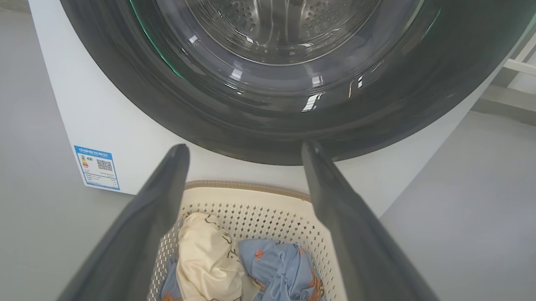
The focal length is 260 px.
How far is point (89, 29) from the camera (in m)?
0.295
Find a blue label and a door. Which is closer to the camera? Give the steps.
Blue label: at (96, 168), depth ≈ 48.0 cm
Door: at (447, 49), depth ≈ 27.7 cm
Depths: 27.7 < 48.0
Closer to the camera: door
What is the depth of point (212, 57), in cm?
35.7
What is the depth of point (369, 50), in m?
0.326
